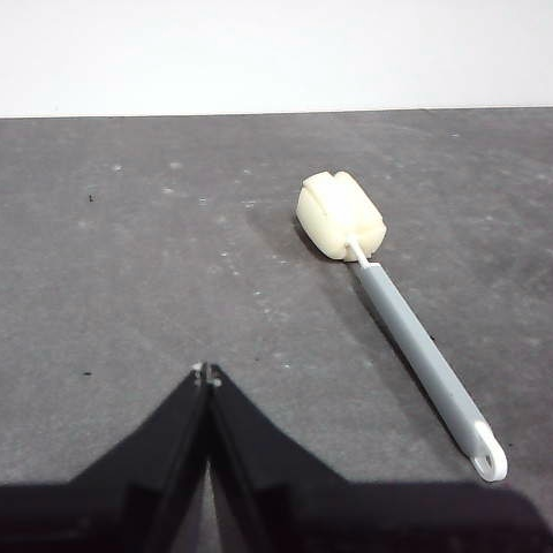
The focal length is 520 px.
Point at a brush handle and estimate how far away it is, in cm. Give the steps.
Position in the image: (457, 409)
Opposite edges: (419, 380), (446, 362)
Size in the image = √((446 - 419)² + (380 - 362)²) = 32 px
True size ≈ 1.7 cm
Distance from the camera = focal length × true size / size in the image = 520 × 1.7 / 32 = 27.6 cm
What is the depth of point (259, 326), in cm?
34.4
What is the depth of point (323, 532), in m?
0.052
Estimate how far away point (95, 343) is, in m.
0.324
